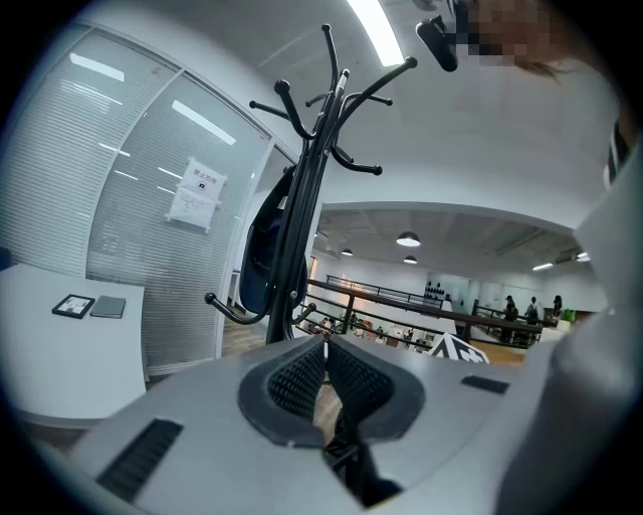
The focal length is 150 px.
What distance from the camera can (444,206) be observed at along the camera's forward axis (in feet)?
4.52

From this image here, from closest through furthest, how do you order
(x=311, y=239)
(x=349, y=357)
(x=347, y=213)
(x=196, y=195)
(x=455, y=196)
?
1. (x=349, y=357)
2. (x=196, y=195)
3. (x=455, y=196)
4. (x=311, y=239)
5. (x=347, y=213)

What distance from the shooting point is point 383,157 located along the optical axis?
1.79 m

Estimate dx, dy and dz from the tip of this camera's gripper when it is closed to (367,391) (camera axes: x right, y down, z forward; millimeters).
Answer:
(16, 18, -47)

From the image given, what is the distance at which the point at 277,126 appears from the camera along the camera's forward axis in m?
1.34

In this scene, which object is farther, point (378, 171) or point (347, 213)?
point (347, 213)

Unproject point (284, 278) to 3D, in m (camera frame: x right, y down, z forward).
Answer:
(-0.058, 0.032, 0.231)

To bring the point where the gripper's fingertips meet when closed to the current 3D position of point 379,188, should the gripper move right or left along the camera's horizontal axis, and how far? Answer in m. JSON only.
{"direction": "right", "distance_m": 0.732}

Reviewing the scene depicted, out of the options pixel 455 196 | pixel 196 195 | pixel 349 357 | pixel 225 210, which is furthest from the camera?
pixel 455 196

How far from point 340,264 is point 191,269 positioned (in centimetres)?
394.9

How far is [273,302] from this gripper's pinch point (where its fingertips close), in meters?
0.15

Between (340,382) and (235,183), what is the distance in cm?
150.6

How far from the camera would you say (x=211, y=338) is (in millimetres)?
1135

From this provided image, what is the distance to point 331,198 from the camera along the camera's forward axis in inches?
86.14

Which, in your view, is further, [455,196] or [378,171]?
[455,196]

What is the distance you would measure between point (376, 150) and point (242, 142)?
1.75 metres

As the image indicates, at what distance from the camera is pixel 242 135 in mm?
1075

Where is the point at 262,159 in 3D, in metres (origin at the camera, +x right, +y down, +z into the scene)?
(-0.598, -0.992, 1.316)

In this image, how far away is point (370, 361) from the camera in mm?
67

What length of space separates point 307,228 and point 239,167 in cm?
138.2

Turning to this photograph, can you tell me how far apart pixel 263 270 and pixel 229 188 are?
1249 mm

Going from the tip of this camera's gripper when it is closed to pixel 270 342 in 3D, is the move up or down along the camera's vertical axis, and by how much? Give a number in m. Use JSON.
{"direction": "down", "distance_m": 0.088}

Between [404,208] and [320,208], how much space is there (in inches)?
46.61

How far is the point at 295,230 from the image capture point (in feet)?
0.78

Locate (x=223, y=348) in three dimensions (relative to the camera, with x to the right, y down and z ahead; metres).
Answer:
(-1.141, 1.058, 1.418)

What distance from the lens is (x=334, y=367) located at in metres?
0.09
